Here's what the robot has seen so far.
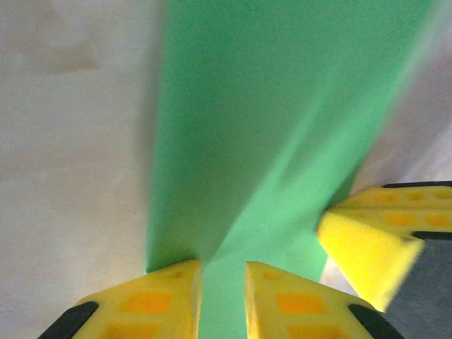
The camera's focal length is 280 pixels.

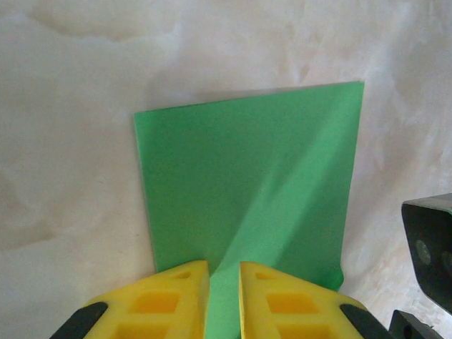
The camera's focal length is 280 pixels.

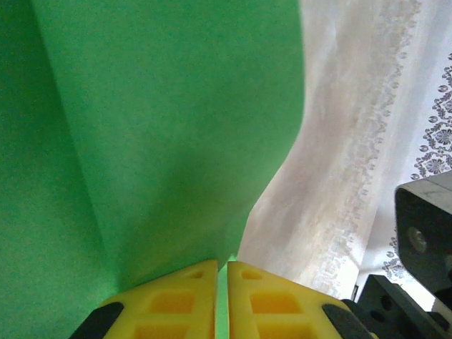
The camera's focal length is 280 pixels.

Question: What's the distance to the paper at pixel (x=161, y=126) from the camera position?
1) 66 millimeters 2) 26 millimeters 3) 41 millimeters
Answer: 1) 66 millimeters

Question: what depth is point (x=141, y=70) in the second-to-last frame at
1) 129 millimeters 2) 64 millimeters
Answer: 2) 64 millimeters

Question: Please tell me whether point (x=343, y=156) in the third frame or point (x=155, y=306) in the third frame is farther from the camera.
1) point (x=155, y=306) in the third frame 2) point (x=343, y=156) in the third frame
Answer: 2) point (x=343, y=156) in the third frame

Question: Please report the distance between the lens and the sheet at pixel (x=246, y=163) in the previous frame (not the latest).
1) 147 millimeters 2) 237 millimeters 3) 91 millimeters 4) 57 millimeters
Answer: 3) 91 millimeters

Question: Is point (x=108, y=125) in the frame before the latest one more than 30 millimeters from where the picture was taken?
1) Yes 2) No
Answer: 1) Yes

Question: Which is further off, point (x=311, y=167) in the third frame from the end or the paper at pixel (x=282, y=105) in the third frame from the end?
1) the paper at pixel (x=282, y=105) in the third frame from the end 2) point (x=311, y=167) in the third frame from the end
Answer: 2) point (x=311, y=167) in the third frame from the end

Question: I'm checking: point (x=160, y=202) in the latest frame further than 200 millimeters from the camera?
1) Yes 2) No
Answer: 2) No

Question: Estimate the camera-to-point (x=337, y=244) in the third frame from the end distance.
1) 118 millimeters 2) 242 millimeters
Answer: 1) 118 millimeters

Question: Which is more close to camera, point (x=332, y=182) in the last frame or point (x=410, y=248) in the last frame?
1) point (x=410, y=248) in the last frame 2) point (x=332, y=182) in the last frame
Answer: 1) point (x=410, y=248) in the last frame

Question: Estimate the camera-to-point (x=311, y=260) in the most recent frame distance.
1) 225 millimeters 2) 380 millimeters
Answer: 1) 225 millimeters

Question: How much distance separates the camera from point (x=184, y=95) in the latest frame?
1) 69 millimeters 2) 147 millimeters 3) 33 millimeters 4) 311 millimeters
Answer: 1) 69 millimeters

